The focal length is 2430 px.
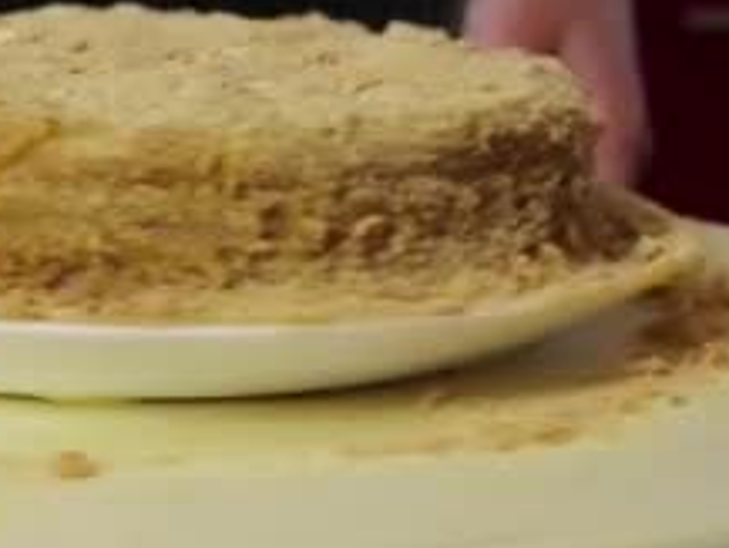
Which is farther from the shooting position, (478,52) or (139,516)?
(478,52)

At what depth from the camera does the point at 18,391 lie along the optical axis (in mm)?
642

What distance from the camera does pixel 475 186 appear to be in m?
0.69

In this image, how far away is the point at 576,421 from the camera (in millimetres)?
636

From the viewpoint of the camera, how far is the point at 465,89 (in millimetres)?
707

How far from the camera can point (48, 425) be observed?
0.62m

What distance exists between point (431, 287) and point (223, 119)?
3.0 inches

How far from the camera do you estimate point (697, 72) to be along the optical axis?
5.85ft

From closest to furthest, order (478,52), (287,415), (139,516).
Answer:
(139,516)
(287,415)
(478,52)

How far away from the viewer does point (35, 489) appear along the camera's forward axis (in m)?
0.55

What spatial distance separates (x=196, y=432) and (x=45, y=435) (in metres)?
0.04

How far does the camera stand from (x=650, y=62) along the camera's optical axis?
70.2 inches

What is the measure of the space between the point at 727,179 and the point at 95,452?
4.19 ft

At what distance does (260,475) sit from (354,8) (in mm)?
741

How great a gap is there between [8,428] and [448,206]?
144mm

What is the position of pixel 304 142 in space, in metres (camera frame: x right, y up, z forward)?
(-0.02, 0.04, 0.65)

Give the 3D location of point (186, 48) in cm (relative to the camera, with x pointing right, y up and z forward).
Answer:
(-6, 7, 77)

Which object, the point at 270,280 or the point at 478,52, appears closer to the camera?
the point at 270,280

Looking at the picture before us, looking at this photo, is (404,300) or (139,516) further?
(404,300)

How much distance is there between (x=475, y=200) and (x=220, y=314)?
0.31ft

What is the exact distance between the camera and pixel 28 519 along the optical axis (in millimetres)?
526

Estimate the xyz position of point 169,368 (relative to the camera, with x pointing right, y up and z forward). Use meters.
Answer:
(-0.05, -0.02, 0.62)

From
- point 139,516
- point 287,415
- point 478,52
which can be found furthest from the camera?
point 478,52
